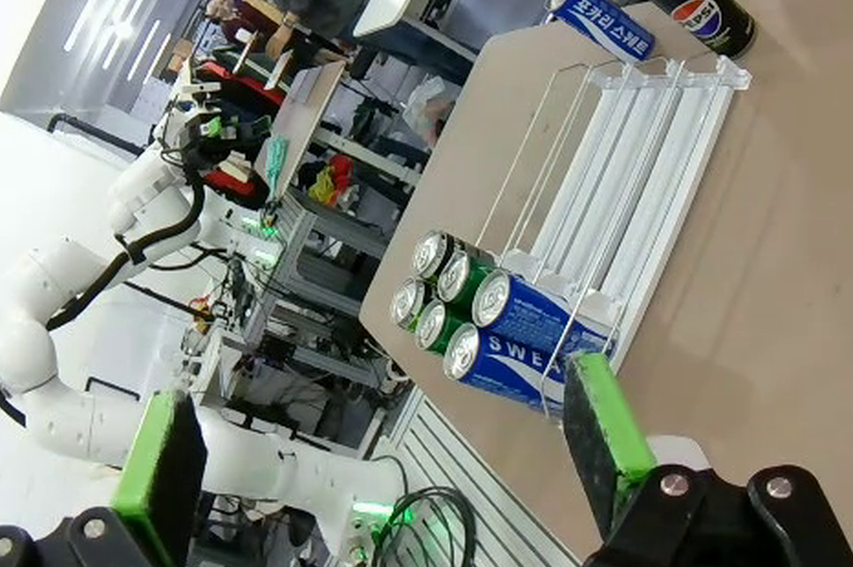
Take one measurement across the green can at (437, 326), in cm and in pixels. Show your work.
True span: about 4.5 cm
Opposite edges: (421, 348), (449, 311)
Apparent span = sqrt((449 - 421)^2 + (348 - 311)^2) = 46 px
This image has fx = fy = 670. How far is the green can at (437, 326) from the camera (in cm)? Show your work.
Depth = focal length * true span / apparent span = 670 * 4.5 / 46 = 65.5 cm
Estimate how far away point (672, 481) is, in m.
0.099
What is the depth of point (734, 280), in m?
0.511
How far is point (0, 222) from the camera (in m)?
3.830
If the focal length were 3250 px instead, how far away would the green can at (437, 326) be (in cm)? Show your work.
Depth = focal length * true span / apparent span = 3250 * 4.5 / 46 = 317.9 cm
